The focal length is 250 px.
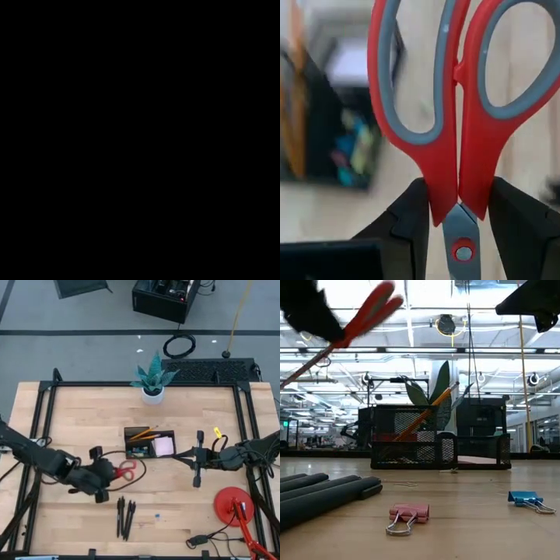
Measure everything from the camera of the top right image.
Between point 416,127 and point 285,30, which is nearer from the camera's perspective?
point 416,127

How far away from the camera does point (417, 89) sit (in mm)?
314

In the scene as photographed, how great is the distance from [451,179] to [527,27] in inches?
12.69

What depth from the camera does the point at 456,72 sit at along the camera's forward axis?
0.272ft

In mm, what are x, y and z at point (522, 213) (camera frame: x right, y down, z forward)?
(29, 21, 70)

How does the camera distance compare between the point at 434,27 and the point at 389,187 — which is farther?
the point at 434,27

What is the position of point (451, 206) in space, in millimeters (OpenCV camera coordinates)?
(13, 26, 98)

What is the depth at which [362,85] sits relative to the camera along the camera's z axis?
0.296m

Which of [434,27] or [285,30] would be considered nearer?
[434,27]

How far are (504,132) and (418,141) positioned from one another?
0.031 m

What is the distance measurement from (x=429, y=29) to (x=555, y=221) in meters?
0.347

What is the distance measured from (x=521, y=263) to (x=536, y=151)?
205 mm

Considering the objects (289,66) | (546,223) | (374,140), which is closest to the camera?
(546,223)

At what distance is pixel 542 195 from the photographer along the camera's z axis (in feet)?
0.765

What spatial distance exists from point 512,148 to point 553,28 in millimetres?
190

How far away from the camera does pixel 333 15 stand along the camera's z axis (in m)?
0.405

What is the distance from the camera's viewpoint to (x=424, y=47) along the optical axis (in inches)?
13.56

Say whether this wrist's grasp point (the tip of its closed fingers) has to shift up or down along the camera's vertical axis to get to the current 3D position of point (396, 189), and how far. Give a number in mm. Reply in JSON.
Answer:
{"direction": "down", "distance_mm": 31}

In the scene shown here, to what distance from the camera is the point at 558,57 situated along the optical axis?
0.079m

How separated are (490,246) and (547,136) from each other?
12.8cm

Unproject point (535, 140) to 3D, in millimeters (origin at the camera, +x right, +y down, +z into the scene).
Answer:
(122, 0, 259)

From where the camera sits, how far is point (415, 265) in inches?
2.56

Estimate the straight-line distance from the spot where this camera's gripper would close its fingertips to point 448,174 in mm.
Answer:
18

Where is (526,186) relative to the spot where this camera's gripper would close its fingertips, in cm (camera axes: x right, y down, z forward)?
(8.7, 2.5, 13.1)

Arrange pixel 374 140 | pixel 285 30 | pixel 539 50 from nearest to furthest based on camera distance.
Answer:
pixel 374 140 < pixel 539 50 < pixel 285 30

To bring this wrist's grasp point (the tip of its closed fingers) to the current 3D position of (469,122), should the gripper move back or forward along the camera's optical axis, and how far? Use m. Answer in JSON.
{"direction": "back", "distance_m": 0.022}

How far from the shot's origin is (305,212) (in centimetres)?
26.2
